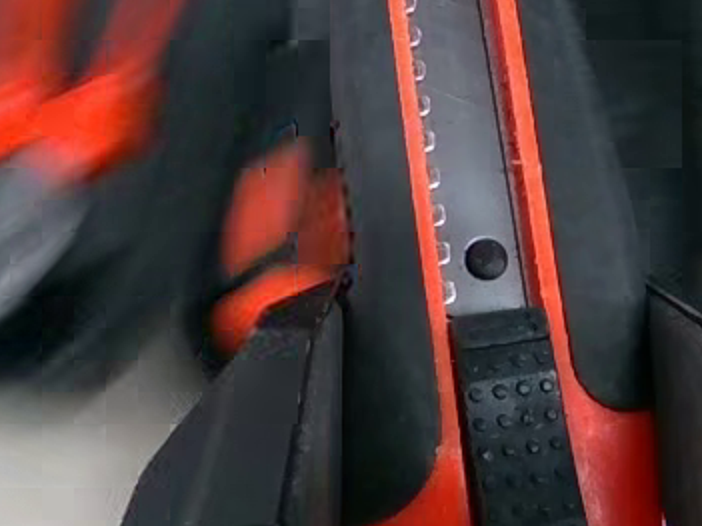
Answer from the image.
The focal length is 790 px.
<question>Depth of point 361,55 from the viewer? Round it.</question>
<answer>Around 10 centimetres</answer>
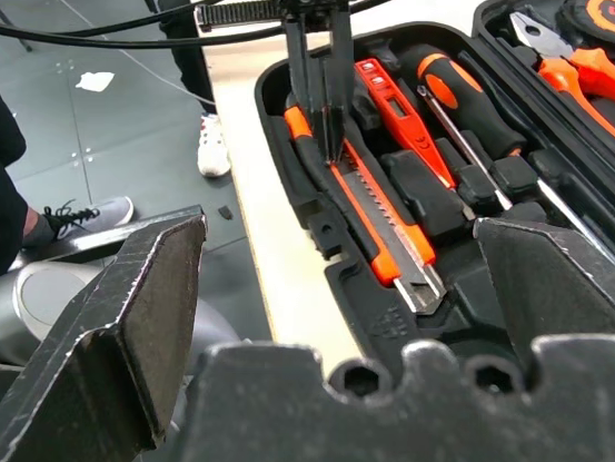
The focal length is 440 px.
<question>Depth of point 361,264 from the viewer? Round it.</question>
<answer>Around 20 centimetres</answer>
